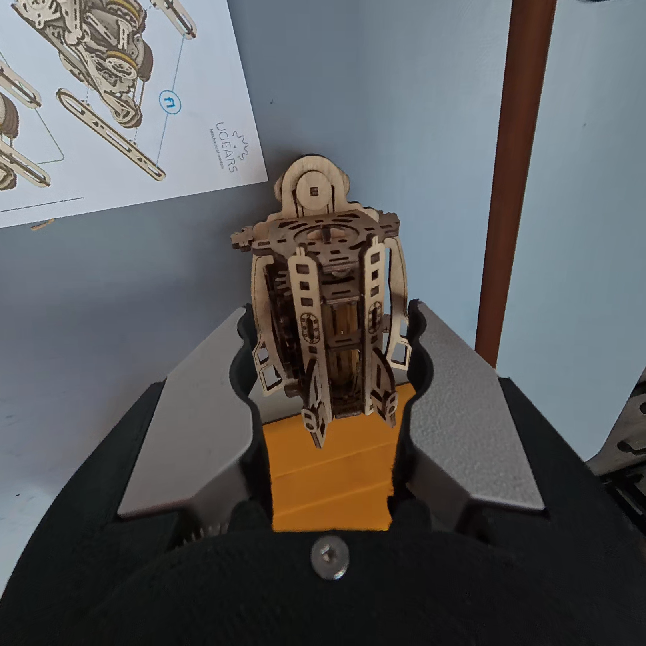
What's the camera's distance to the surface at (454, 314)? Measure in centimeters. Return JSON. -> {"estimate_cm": 22.2}
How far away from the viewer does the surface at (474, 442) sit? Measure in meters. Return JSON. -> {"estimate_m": 0.071}
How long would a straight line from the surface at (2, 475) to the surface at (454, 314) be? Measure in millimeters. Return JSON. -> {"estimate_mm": 339}
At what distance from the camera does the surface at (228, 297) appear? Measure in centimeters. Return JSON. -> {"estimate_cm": 18.9}
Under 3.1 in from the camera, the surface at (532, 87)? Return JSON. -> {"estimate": false}
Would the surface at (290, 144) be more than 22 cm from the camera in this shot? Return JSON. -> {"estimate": false}
